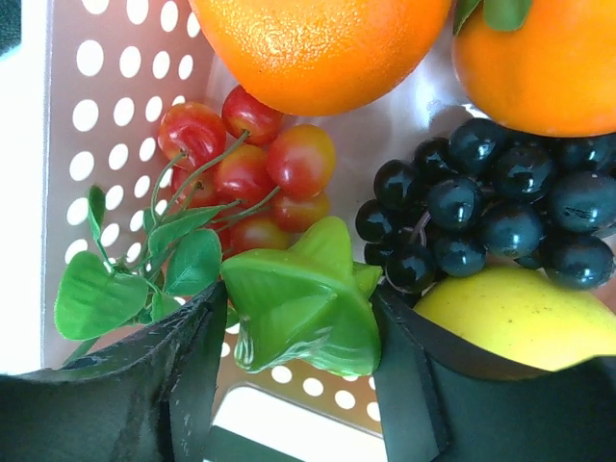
Query: Estimate how far from the lens the surface at (x=546, y=84) is. Report lengths in cm. Round it. Digits only.
Result: 9
Query: How far into the scene is the basket at pixel (x=91, y=106), counting from the camera (cm)? Round it. Digits only.
Result: 10
Query: Roughly how far is the surface at (x=198, y=220) from the basket at pixel (x=91, y=106) in the actual scene (cm)? Round it. Digits only.
Result: 5
Query: camera to the surface at (x=378, y=185) distance pls
Report lengths in cm. Round it. Digits only.
Result: 14
Query: Give me the range from the camera to the surface at (x=80, y=32). Report lengths in cm. Round it. Digits only.
Result: 9
Query: Tell me how far into the scene the surface at (x=159, y=243) sits, measured from the camera. Report lengths in cm. Round it. Digits only.
Result: 13
Query: Does the gap between the lens and the surface at (x=192, y=342) exceed 5 centimeters?
Result: yep
